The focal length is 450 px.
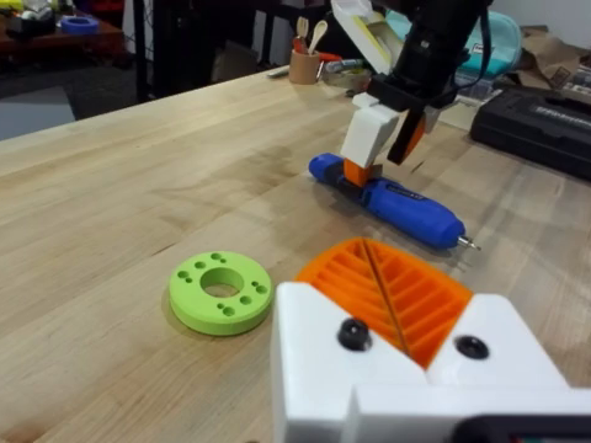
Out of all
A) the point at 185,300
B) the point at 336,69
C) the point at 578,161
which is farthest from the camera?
the point at 336,69

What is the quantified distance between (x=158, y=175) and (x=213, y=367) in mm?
293

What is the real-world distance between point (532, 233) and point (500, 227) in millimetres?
36

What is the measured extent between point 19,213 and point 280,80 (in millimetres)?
614

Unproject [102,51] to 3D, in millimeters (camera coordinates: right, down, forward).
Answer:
(-614, -544, 1387)

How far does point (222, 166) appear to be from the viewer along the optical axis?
1.919ft

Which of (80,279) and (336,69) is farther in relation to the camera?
(336,69)

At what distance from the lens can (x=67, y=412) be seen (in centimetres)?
28.1

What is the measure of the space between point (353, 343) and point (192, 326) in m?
0.262

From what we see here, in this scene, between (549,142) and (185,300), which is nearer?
(185,300)

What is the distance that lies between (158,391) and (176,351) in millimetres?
36

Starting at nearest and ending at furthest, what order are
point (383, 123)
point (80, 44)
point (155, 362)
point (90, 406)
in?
point (90, 406)
point (155, 362)
point (383, 123)
point (80, 44)

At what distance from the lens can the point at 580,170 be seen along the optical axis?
69.9 centimetres

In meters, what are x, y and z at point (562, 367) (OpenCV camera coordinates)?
(0.218, 0.120, 0.389)

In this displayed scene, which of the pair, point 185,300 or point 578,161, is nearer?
point 185,300

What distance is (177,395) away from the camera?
305mm

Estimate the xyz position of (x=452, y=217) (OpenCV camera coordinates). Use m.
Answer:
(0.160, -0.004, 0.478)

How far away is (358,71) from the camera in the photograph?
38.42 inches

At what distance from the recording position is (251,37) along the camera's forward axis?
8.302 feet

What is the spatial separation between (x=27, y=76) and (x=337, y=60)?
1514 mm

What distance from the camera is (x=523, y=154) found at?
2.417ft

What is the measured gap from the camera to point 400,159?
0.521 metres

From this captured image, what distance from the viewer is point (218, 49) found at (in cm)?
241.5
